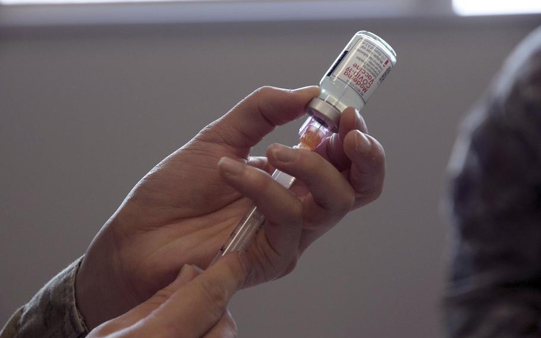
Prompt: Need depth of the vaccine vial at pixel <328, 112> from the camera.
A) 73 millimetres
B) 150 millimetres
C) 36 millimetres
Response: B) 150 millimetres

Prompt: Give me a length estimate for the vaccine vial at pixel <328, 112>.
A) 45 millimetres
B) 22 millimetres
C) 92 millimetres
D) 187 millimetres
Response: A) 45 millimetres

